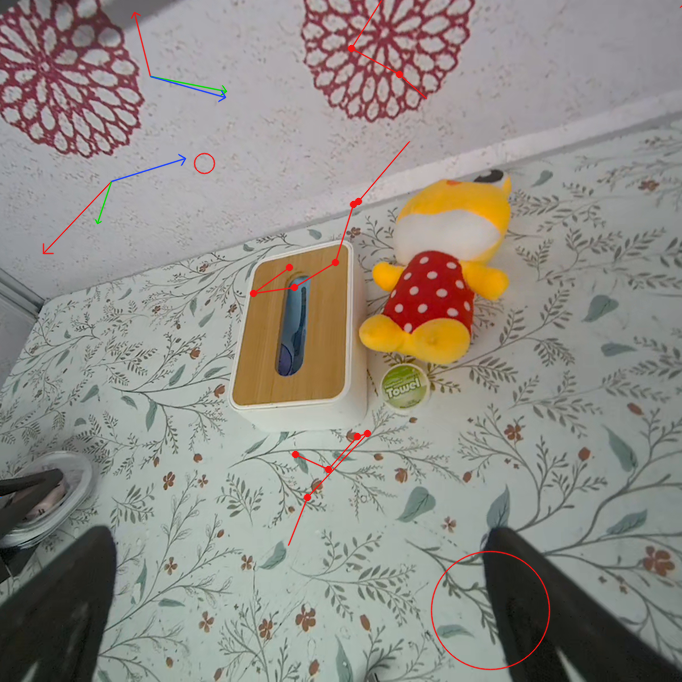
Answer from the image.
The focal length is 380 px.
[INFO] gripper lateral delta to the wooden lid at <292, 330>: 1.1cm to the left
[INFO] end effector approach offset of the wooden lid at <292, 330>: 29.7cm
